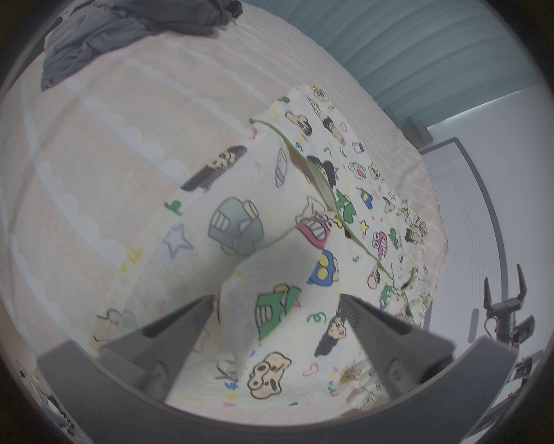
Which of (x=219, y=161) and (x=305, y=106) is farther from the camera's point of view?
(x=305, y=106)

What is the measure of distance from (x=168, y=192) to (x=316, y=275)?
153 mm

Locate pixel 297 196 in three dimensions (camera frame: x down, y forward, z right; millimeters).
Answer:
(-25, 150, 22)

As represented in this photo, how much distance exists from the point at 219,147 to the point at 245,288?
0.120 meters

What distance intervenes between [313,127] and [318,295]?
20.8cm

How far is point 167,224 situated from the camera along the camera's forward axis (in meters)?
0.091

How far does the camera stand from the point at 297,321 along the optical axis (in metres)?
0.124

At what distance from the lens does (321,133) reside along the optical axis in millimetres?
183

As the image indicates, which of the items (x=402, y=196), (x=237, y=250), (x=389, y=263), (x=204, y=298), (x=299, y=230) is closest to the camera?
(x=204, y=298)

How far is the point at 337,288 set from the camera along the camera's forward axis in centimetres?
16.0

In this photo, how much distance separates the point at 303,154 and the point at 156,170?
13.8 centimetres

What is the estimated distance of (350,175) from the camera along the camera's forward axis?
0.227 meters

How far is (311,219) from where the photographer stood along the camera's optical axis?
0.148 meters

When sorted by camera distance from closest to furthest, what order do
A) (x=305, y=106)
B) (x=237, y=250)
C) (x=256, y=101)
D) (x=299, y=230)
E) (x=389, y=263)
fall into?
1. (x=237, y=250)
2. (x=299, y=230)
3. (x=256, y=101)
4. (x=305, y=106)
5. (x=389, y=263)

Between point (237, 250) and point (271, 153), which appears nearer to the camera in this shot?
point (237, 250)

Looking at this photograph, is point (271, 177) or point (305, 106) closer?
point (271, 177)

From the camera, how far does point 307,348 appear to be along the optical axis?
0.124 metres

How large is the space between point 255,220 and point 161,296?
90mm

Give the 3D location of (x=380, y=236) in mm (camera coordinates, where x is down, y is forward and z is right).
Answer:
(24, 221, 176)

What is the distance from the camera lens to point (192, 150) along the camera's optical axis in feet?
0.363

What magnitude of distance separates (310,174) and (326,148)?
5.3cm

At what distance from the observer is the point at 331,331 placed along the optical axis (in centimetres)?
14.3

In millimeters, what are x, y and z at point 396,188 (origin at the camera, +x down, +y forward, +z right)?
(-98, 359, 350)
